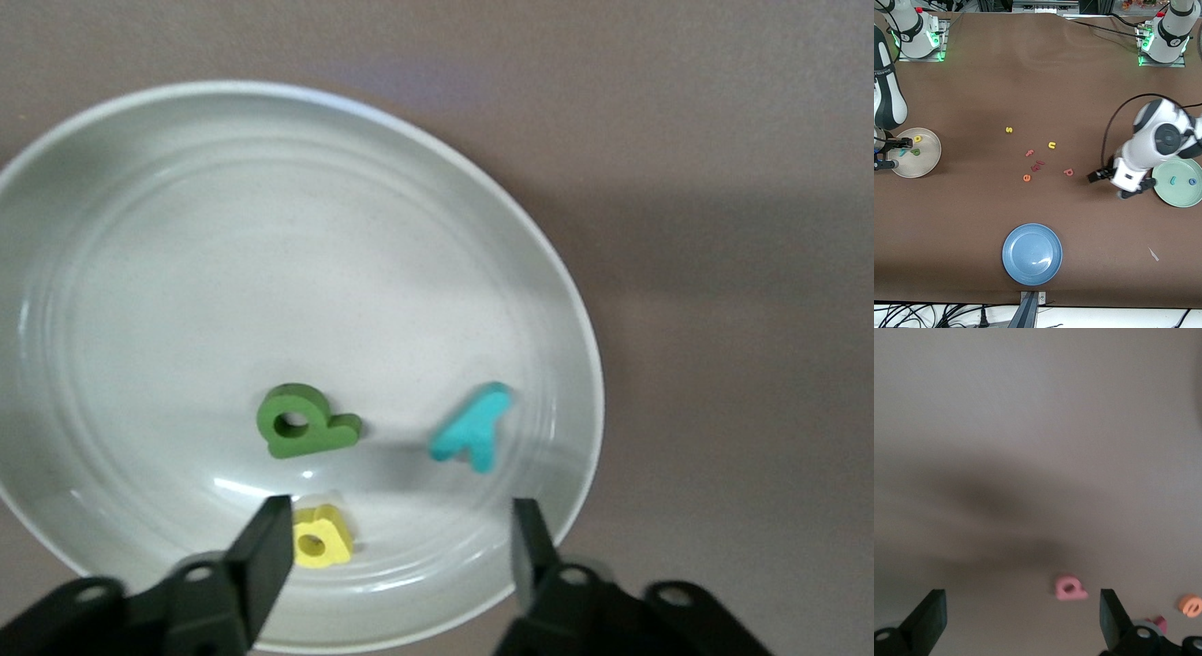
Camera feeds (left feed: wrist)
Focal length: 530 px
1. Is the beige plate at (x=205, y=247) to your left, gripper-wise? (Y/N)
Y
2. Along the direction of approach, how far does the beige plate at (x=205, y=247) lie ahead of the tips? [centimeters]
0.8
